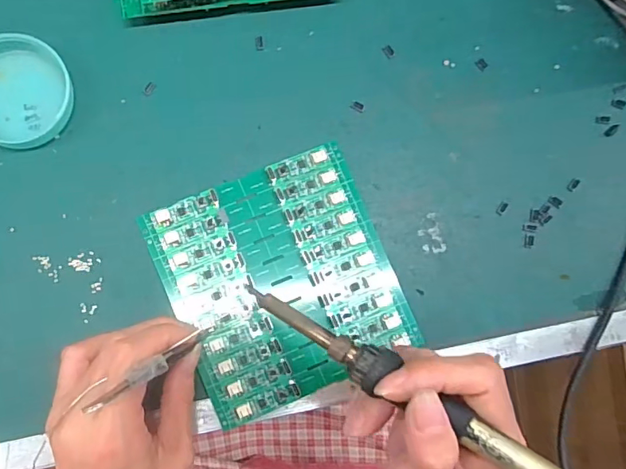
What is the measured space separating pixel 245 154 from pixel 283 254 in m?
0.067

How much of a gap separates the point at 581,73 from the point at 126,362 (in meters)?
0.348

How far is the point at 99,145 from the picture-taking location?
30.0 centimetres

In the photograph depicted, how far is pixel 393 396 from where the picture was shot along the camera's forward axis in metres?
0.213

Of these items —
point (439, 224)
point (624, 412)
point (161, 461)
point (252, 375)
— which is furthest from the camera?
point (624, 412)

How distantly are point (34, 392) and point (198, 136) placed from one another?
0.605 feet

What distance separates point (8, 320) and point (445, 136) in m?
0.297

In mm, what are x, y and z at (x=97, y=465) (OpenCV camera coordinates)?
(-99, 105, 206)

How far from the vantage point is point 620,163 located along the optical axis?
0.373 meters

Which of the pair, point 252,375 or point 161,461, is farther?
point 252,375

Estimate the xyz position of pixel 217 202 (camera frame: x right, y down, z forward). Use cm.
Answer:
(-6.2, -1.9, 30.8)

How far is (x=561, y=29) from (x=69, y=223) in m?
0.348

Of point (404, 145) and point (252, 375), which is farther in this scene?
point (404, 145)

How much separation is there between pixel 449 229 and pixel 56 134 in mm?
254

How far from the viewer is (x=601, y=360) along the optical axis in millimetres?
688

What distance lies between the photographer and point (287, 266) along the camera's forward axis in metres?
0.311

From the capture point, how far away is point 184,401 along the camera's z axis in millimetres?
250

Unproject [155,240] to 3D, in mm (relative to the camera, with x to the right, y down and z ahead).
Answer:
(-98, 5, 296)

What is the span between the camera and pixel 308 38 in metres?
0.342

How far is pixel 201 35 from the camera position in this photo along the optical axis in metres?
0.323

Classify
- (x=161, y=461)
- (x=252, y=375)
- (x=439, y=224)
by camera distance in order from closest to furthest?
(x=161, y=461) < (x=252, y=375) < (x=439, y=224)

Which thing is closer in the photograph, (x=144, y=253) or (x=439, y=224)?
(x=144, y=253)

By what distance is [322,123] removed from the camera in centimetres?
33.4
